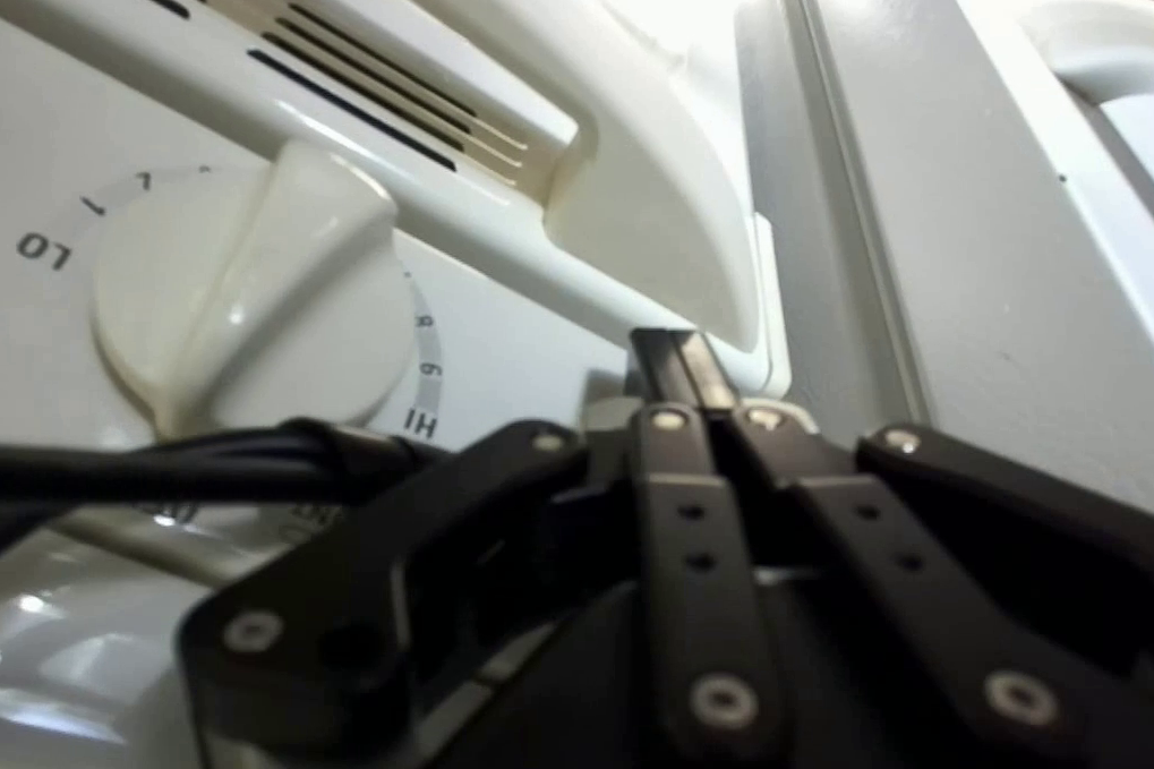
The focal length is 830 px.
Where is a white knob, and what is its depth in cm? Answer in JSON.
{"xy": [251, 291], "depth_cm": 13.1}
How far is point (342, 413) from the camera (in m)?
0.138
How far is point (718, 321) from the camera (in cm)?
21.8
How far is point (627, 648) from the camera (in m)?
0.085
